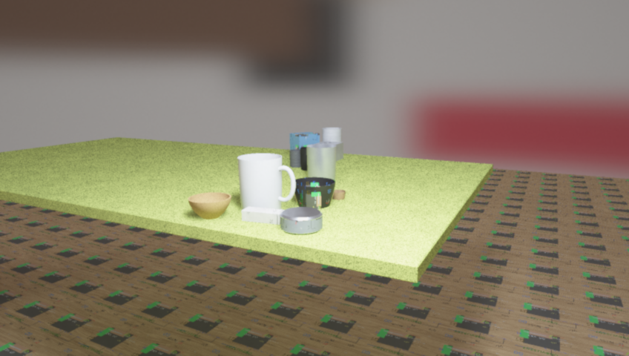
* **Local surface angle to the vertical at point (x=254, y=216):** 0 degrees
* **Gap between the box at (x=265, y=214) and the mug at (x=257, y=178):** 2 cm
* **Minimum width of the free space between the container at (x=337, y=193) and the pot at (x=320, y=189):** 2 cm
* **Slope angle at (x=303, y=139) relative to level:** 90 degrees
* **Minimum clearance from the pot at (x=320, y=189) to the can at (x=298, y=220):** 9 cm
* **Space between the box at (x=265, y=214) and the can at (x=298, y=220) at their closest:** 1 cm
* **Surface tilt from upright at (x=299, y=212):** 90 degrees
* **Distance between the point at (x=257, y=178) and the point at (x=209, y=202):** 12 cm
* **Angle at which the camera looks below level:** 12 degrees
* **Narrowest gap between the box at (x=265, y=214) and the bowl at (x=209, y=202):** 4 cm
